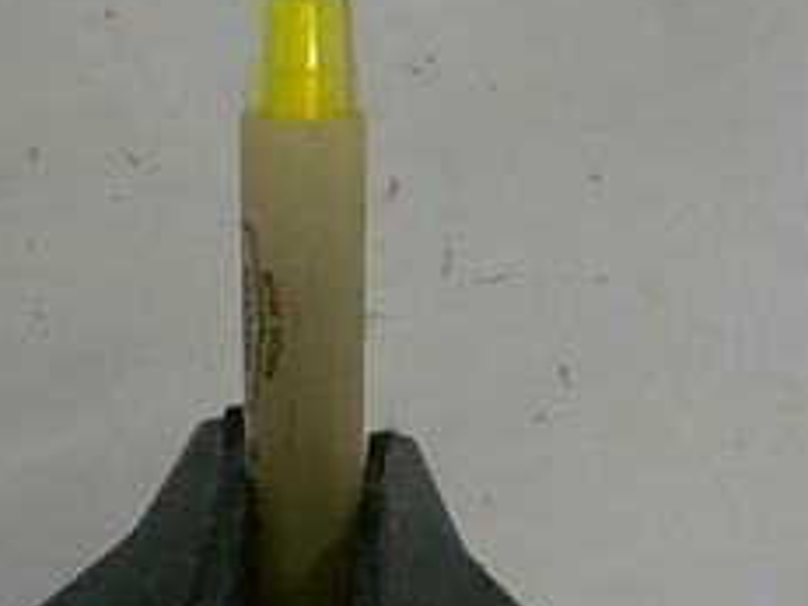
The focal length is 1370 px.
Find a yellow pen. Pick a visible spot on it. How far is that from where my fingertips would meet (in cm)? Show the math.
Where the fingertips would meet: at (325, 459), depth: about 14.9 cm
Yellow pen: at (302, 127), depth: about 11.4 cm
Forward = object depth - fingertip depth = 11.4 - 14.9 = -3.5 cm
Right of the fingertips: about -0.1 cm
Down from the fingertips: about -3.2 cm
Total distance = sqrt(forward^2 + right^2 + down^2) = sqrt((-3.5)^2 + (-0.1)^2 + (-3.2)^2) = 4.7 cm
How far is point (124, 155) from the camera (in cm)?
35.4
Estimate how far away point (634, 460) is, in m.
0.427
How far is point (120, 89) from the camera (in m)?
0.356
